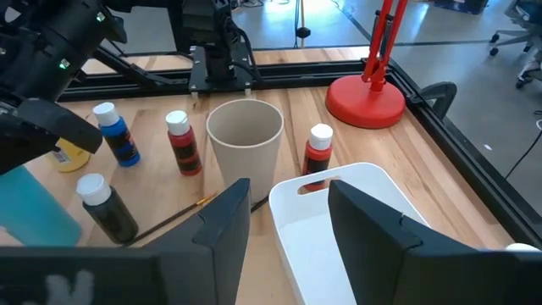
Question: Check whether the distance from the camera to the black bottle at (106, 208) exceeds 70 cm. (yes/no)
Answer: no

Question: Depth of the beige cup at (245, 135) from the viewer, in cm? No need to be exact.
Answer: Close to 36 cm.

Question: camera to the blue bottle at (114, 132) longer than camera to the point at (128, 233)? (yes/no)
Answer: yes

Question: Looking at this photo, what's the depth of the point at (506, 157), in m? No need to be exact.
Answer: Somewhere near 1.63 m.

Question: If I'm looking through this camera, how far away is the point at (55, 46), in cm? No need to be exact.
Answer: 24 cm or so.

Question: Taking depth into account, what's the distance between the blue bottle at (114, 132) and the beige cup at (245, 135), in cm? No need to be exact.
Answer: I get 18 cm.

